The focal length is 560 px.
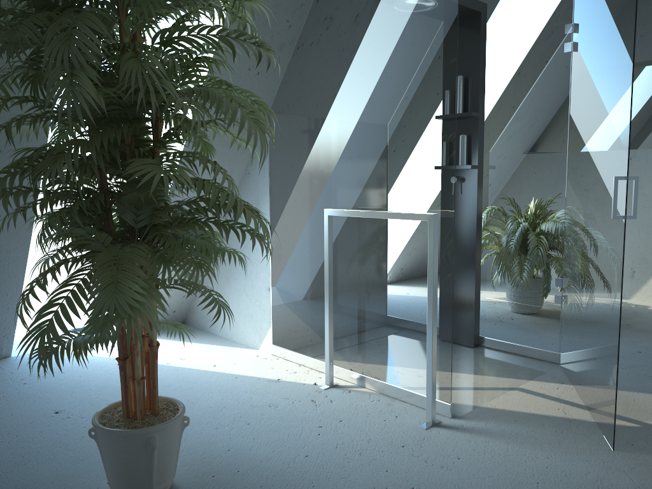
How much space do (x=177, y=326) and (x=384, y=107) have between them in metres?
1.28

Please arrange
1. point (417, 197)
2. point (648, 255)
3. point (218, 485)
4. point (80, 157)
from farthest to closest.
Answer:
point (648, 255) > point (417, 197) > point (218, 485) > point (80, 157)

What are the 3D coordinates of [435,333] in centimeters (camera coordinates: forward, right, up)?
(225, 44, -35)

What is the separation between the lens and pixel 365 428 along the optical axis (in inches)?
89.4

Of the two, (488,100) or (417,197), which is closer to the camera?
(417,197)

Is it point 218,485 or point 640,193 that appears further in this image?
point 640,193

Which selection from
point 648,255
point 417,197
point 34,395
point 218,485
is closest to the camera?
point 218,485

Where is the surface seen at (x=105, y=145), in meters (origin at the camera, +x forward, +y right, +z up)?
(1.51, -0.59, 0.26)

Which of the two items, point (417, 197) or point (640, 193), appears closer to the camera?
point (417, 197)

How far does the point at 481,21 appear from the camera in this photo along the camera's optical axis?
10.3 ft

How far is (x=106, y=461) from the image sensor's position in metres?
1.75

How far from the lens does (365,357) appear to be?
2.71 metres

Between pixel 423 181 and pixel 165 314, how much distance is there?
220 centimetres

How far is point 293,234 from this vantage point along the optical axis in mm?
3025

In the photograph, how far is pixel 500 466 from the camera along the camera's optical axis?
196 centimetres

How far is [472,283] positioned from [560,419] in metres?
1.11

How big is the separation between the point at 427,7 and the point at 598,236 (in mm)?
1165

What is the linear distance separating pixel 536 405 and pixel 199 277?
2.22 m

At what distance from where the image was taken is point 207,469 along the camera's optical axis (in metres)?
1.96

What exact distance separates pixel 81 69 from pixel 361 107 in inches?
58.0

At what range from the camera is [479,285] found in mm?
3349

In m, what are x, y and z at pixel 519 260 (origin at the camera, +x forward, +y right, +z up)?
(3.17, 1.08, -0.09)

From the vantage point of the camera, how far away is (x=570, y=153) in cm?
285
